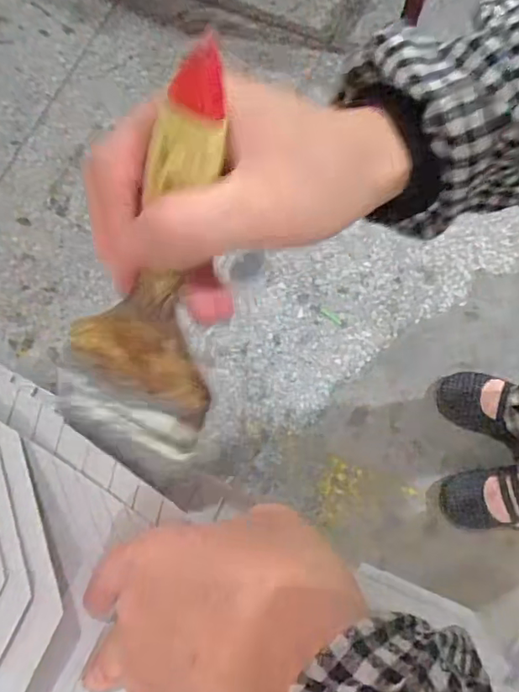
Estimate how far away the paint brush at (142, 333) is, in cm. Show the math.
Opposite edges: (208, 36), (161, 455)
Physical span across the view ≈ 16.7 cm
Span in pixels = sqrt((208 - 161)^2 + (455 - 36)^2) = 422 px
Focal length ≈ 530 px
Depth = focal length * physical span / span in pixels = 530 * 16.7 / 422 = 21.0 cm
